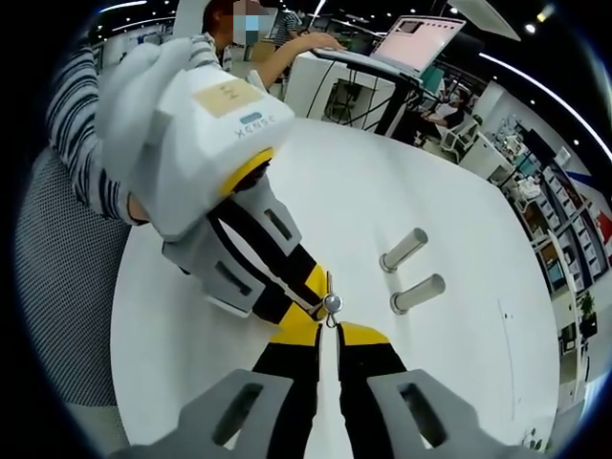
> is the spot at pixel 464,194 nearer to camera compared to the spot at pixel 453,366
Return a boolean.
False
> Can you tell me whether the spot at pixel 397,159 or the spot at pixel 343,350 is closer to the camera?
The spot at pixel 343,350
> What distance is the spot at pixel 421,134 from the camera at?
180.0 centimetres
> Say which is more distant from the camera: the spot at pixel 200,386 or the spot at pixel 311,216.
The spot at pixel 311,216
